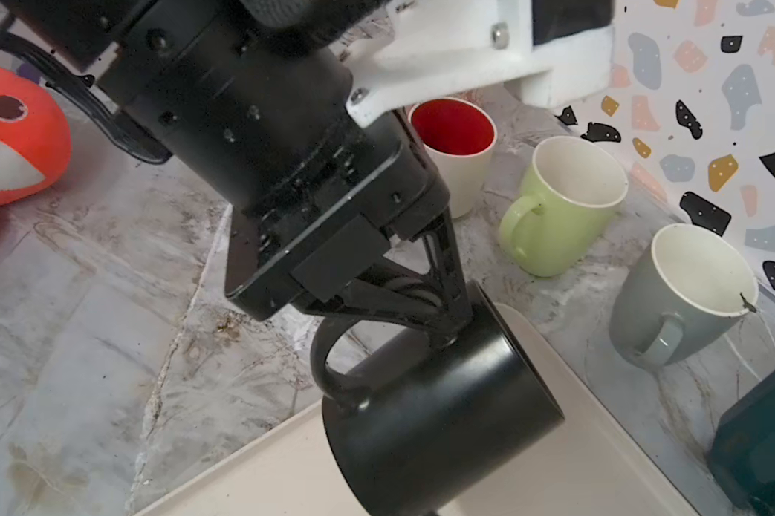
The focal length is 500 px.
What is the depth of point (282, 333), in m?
0.401
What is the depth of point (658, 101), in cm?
56.3
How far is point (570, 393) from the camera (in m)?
0.404
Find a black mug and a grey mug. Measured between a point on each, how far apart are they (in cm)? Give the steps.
Black mug: at (427, 415), depth ≈ 22.0 cm
Grey mug: at (655, 325), depth ≈ 38.0 cm
Difference across the image ≈ 17.8 cm
Depth difference = 38.0 − 22.0 = 16.0 cm
Distance = √(difference across the image² + depth difference²) = √(17.8² + 16.0²) = 23.9 cm
